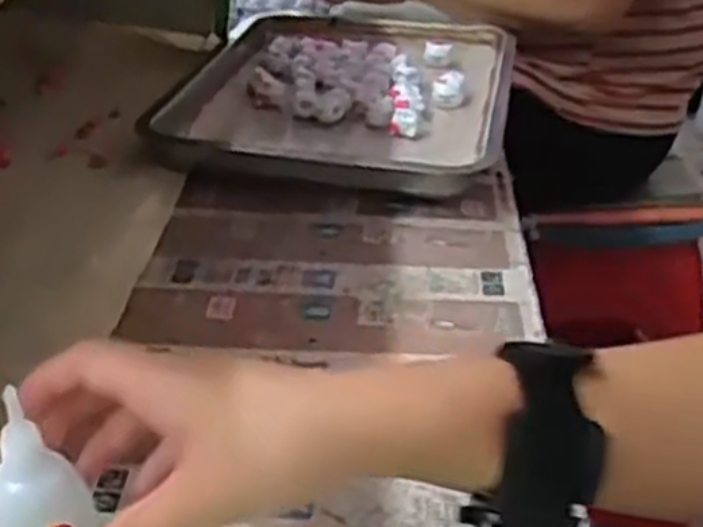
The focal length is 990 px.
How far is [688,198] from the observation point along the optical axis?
988 mm

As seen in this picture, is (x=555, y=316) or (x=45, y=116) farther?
(x=555, y=316)

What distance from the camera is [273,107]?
2.641ft

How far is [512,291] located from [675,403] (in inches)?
8.89

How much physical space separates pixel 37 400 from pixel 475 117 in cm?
46.8

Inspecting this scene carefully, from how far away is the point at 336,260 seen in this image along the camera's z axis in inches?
24.23

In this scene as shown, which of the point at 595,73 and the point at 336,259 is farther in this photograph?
the point at 595,73

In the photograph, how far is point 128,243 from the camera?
2.004 feet

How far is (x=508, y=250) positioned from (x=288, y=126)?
24.1 centimetres

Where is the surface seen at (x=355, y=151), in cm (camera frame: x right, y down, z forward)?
(0.3, -8.3, 72.8)

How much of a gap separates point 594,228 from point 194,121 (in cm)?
44.8

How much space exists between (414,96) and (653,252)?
35.3 cm

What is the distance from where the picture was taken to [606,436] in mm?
359

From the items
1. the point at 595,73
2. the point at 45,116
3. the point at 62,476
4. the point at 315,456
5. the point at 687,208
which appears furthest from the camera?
the point at 687,208

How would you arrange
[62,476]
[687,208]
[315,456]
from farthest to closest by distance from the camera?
[687,208] > [62,476] > [315,456]

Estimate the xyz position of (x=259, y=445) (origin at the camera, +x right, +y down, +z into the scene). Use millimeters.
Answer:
(-32, 62, 340)

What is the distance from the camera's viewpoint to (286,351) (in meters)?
0.539

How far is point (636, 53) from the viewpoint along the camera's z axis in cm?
87.7

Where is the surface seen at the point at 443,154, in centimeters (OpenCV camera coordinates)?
(6.7, -8.1, 73.4)

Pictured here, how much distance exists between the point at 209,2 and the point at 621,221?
1.495 ft

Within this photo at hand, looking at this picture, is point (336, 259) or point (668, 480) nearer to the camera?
point (668, 480)

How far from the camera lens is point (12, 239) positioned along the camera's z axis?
634 millimetres

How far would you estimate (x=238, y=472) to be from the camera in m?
0.338
